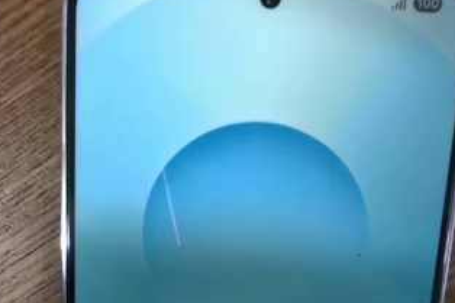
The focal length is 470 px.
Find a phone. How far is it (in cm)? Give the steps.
Position in the image: (267, 81)
Endpoints: (63, 220), (452, 225)
Size in pixels = √((452 - 63)² + (225 - 220)²) = 389 px
Real size ≈ 7.1 cm
Distance from the camera = focal length × real size / size in pixels = 470 × 7.1 / 389 = 8.6 cm
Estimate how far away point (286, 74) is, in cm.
8.0
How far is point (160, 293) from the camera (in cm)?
8.8
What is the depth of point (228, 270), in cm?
8.6
